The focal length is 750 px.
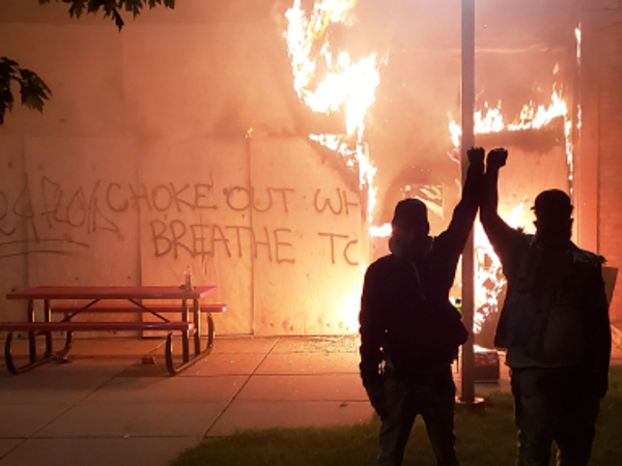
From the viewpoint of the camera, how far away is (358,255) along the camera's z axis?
30.8 ft

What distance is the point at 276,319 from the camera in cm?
952

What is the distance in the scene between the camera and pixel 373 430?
550cm

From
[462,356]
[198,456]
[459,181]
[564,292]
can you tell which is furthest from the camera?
[459,181]

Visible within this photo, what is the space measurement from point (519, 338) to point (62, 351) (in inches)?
256

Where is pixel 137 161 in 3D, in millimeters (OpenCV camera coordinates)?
(-2183, -906, 9431)

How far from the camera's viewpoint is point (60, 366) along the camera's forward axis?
8176 millimetres

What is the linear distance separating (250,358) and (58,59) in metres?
4.50

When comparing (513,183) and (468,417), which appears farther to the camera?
(513,183)

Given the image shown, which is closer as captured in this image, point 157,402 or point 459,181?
point 157,402

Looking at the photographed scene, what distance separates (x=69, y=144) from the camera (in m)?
9.44

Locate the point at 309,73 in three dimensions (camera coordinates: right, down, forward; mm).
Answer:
(-19, -2003, 9331)

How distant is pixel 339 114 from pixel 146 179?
256cm

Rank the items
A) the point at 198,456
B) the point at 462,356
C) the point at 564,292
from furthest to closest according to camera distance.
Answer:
the point at 462,356
the point at 198,456
the point at 564,292

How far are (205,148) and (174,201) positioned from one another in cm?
78

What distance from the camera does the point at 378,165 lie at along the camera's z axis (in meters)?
9.33

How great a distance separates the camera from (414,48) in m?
9.19

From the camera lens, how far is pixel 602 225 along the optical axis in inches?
357

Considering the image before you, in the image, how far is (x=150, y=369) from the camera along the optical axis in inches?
310

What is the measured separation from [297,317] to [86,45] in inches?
171

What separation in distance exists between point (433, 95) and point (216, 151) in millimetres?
2798

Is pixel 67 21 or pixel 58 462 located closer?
pixel 58 462

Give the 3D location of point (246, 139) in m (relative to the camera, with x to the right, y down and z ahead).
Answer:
(-0.81, -1.18, 9.37)
